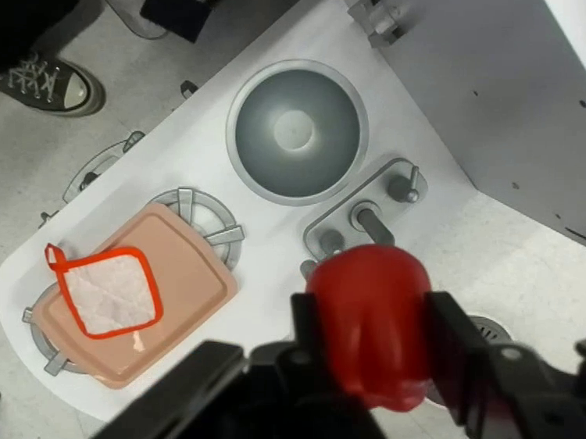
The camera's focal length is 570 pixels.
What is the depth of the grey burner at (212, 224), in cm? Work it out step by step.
Real span ≈ 10.7 cm
Opposite edges: (171, 190), (240, 248)
Span in pixels = √((240 − 171)² + (248 − 190)²) = 90 px
Distance from the camera = focal length × real span / span in pixels = 570 × 10.7 / 90 = 67.8 cm
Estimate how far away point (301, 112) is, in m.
0.661
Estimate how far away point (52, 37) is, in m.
1.048
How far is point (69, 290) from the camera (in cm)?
67.9
